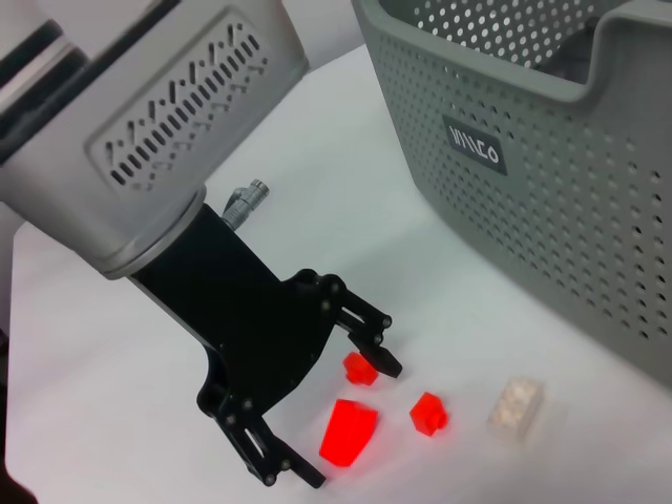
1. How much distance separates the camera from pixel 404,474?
0.323 m
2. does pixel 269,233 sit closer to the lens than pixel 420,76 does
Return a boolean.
false
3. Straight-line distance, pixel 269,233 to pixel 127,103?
0.333 m
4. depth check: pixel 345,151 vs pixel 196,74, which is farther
pixel 345,151
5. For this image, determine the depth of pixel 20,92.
0.192 m
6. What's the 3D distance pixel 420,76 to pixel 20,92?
0.221 m
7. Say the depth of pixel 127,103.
0.203 m
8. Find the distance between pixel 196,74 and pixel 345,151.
0.387 m
